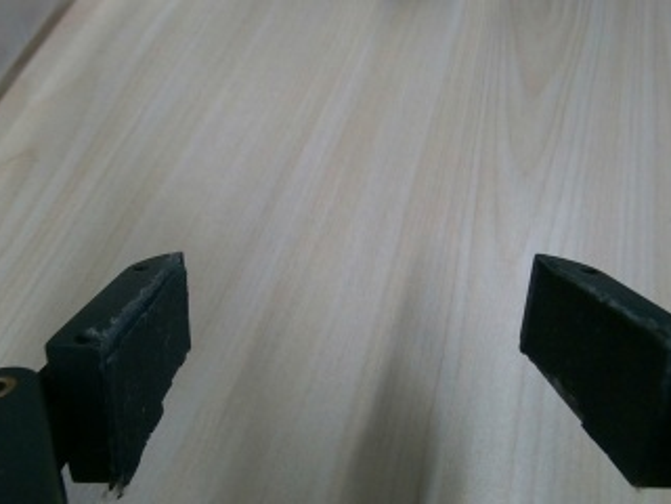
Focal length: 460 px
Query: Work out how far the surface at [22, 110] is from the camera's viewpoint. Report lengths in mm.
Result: About 160 mm
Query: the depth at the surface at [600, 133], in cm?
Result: About 18.4 cm
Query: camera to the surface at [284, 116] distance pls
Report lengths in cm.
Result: About 17.2 cm
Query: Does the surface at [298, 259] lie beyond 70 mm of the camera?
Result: Yes
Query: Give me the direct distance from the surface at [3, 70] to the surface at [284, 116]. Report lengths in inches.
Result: About 4.0 in
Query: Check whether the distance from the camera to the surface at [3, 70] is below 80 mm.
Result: No
